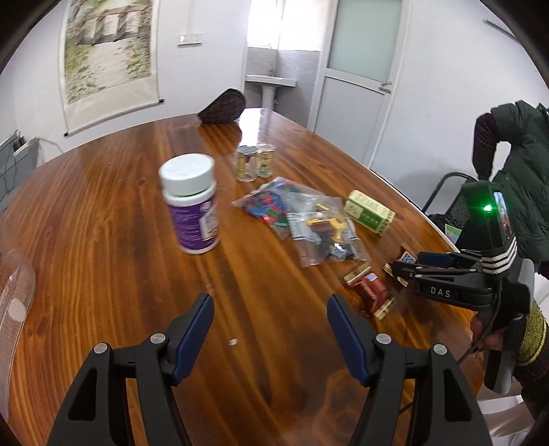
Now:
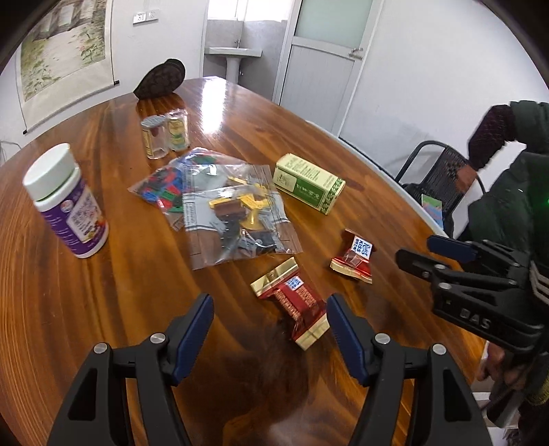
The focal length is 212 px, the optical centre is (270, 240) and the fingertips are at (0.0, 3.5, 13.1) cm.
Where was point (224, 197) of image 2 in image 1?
[317, 219]
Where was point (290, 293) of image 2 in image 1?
[369, 282]
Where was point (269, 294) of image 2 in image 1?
[356, 283]
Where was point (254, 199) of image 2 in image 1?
[337, 222]
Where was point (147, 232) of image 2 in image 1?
[256, 238]
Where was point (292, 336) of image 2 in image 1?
[371, 311]
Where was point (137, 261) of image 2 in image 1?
[253, 260]
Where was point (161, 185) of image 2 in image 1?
[262, 204]
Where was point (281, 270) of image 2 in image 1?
[361, 269]
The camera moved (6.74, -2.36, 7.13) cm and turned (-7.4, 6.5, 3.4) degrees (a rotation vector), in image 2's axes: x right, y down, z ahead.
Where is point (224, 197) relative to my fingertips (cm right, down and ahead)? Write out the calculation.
Match in image 1: (317, 219)
Lens distortion: small
Without the rotation = (317, 219) rotated by (7.4, -6.5, -3.4) degrees = (291, 189)
Parallax in x = 291 - 224 = 67 px
Pixels from centre = 291 - 270 = 21 px
Depth = (focal length · move right - pixels from centre · move ahead) / parallax = (212 · 6.74 - 21 · 7.13) / 67 = (1428.88 - 149.73) / 67 = 1279.15 / 67 = 19.1 cm
Right of the camera ≈ -4.3 cm
Down from the camera ≈ -3.9 cm
From the fingertips = (right, down, depth) - fingertips = (-4.3, -3.9, 19.1) - (0.0, 3.5, 13.1) = (-4.3, -7.4, 6.0) cm
Between the fingers? no
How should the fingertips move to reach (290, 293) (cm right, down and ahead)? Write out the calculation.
Match in image 1: (369, 282)
Lens distortion: too large to triangulate
Estimated depth ≈ 13.9 cm
Right of the camera = (x - centre x) · depth / focal length = (290 - 270) · 13.9 / 212 = 1.3 cm
Down from the camera = (y - centre y) · depth / focal length = (293 - 240) · 13.9 / 212 = 3.5 cm
From the fingertips = (right, down, depth) - fingertips = (1.3, 3.5, 13.9) - (0.0, 3.5, 13.1) = (1.3, 0.0, 0.8) cm
Between the fingers? maybe
